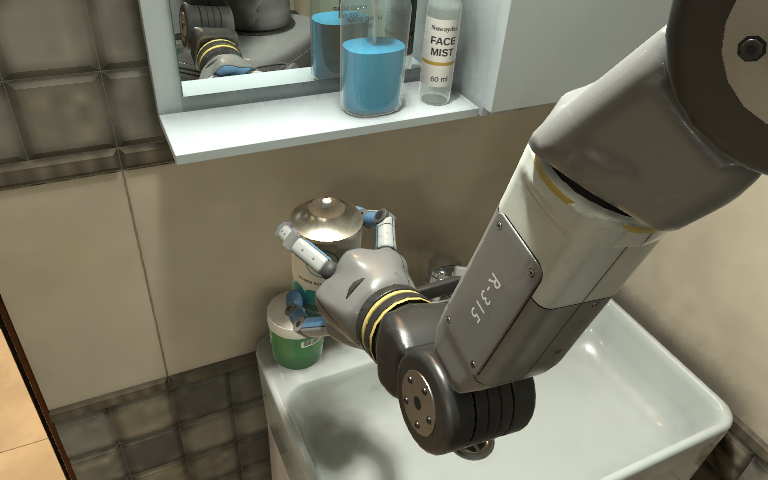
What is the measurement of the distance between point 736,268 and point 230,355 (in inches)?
24.98

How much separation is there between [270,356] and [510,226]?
55.6 cm

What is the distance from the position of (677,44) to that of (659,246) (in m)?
0.714

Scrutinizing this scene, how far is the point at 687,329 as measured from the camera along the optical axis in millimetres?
823

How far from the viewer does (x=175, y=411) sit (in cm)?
81.9

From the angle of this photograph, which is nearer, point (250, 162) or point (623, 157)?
point (623, 157)

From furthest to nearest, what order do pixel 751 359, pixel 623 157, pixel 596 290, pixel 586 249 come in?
pixel 751 359 → pixel 596 290 → pixel 586 249 → pixel 623 157

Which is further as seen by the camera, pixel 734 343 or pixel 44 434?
pixel 44 434

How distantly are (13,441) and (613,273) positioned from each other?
179.7cm

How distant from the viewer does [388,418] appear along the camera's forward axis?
0.805 metres

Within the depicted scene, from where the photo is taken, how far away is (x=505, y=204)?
0.282 m

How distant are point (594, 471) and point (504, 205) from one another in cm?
60.0

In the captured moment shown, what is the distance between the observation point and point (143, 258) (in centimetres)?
66.2

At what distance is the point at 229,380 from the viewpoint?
0.830m

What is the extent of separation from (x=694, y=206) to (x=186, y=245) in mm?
564

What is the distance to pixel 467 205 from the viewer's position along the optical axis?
0.836 metres

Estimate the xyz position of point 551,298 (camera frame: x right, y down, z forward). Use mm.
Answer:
(73, 26, 269)

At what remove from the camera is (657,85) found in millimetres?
203

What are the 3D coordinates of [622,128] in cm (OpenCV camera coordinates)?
(8.4, -3.9, 21.7)

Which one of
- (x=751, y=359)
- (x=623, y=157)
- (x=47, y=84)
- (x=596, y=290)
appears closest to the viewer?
(x=623, y=157)

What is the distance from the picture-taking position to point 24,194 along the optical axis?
568 millimetres

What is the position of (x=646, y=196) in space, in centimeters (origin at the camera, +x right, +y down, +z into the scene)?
(9.5, -1.6, 22.3)

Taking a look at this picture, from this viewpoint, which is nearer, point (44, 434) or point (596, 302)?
point (596, 302)
